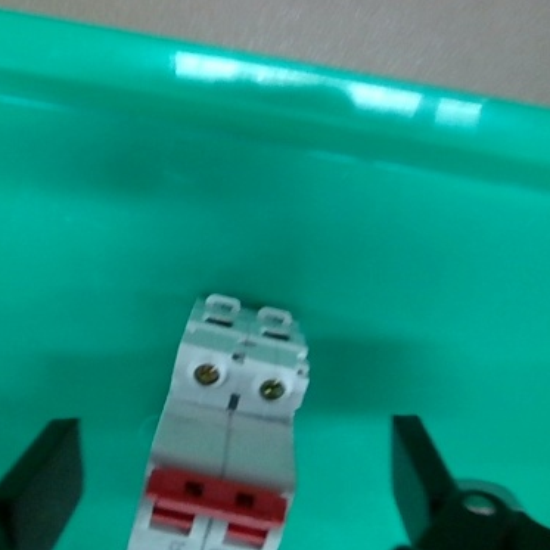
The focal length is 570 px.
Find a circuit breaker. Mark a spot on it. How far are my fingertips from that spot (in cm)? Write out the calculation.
Where the fingertips would meet: at (235, 431), depth ≈ 16.4 cm
Circuit breaker: at (229, 456), depth ≈ 13.5 cm
Ahead = object depth - fingertip depth = 13.5 - 16.4 = -2.9 cm
Right of the fingertips ≈ 0.0 cm
Down from the fingertips ≈ -0.4 cm
Total distance = sqrt(ahead^2 + right^2 + down^2) = sqrt((-2.9)^2 + 0.0^2 + (-0.4)^2) = 2.9 cm
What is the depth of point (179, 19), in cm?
17.0
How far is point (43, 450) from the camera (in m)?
0.13
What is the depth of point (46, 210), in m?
0.18
